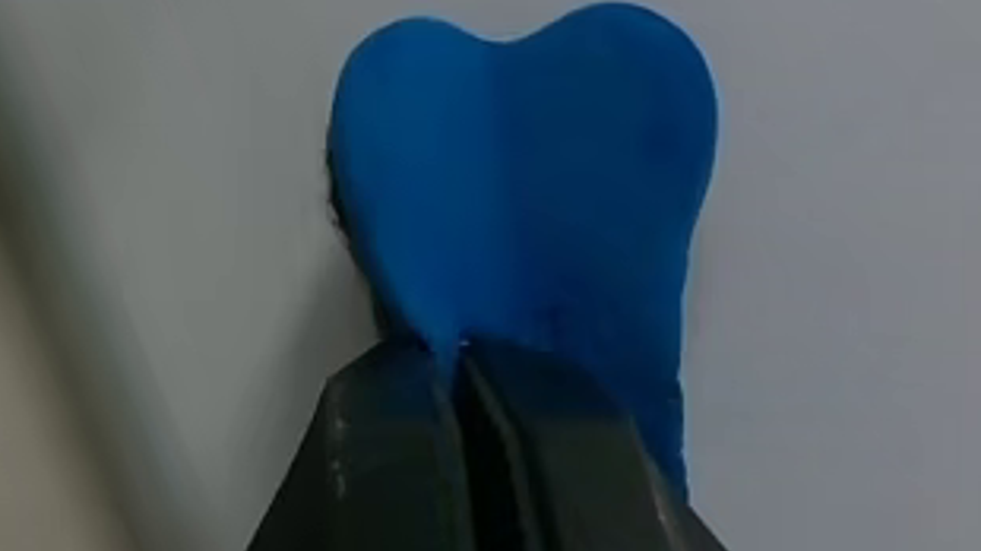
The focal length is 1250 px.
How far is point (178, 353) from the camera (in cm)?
13.5
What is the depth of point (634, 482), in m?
0.072
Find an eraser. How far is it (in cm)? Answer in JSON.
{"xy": [533, 172], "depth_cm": 11.0}
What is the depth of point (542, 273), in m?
0.108
